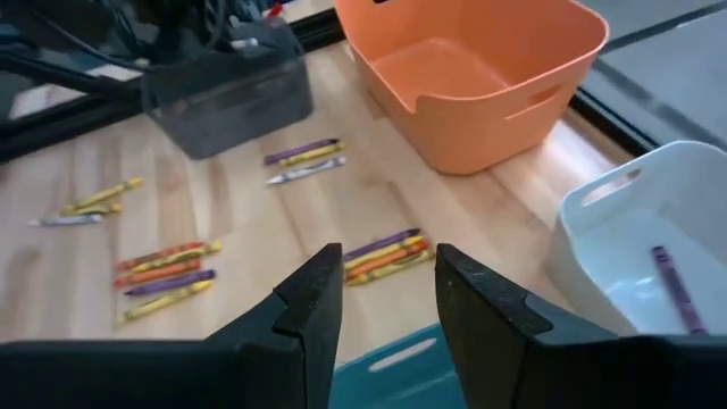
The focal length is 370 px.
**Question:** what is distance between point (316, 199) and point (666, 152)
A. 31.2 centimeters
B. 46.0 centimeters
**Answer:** A.

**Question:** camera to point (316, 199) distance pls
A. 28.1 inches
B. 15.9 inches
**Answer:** B.

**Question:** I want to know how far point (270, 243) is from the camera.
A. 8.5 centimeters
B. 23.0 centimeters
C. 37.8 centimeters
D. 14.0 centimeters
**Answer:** C.

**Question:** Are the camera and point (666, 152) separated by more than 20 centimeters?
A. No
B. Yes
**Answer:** B.

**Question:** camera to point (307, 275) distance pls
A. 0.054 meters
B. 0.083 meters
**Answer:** B.

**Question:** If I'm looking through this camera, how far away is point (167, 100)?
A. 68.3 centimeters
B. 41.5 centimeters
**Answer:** B.

